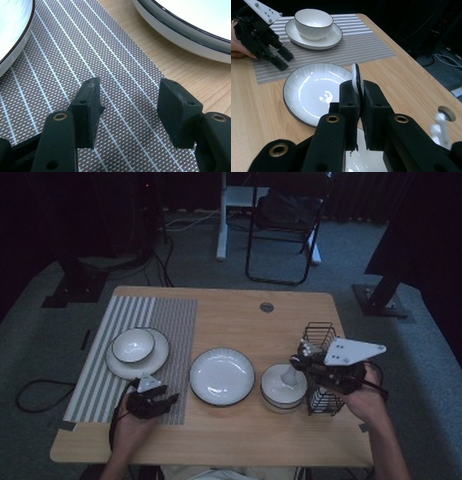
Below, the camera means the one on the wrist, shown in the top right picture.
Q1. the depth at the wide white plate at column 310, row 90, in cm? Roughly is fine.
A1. roughly 37 cm

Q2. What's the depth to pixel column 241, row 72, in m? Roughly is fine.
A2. roughly 0.38 m

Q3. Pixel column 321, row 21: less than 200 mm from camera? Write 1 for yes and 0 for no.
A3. 0

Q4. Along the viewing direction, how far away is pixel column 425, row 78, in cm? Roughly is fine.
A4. roughly 53 cm

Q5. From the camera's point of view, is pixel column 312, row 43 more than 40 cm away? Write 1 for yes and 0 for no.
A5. 1

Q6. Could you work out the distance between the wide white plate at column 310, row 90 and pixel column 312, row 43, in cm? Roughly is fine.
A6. roughly 19 cm

